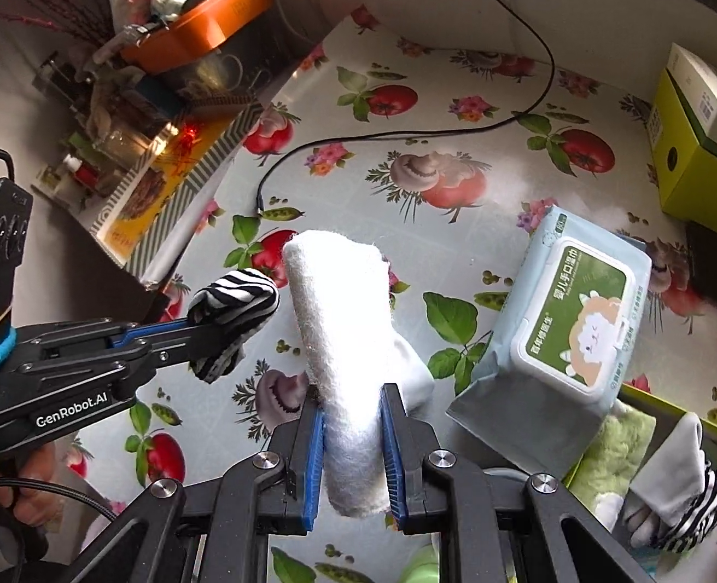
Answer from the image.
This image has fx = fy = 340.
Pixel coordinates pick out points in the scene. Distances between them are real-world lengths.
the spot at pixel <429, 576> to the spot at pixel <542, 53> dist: 55.6cm
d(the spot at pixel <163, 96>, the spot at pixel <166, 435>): 60.0cm
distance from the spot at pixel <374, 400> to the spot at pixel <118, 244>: 55.9cm
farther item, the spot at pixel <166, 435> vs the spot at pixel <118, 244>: the spot at pixel <118, 244>
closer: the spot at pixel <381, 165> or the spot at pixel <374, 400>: the spot at pixel <374, 400>
